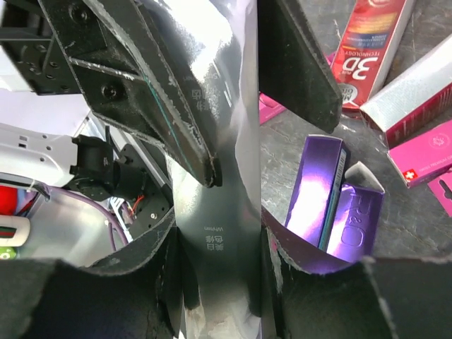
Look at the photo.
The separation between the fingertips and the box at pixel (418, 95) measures 9.1 inches.
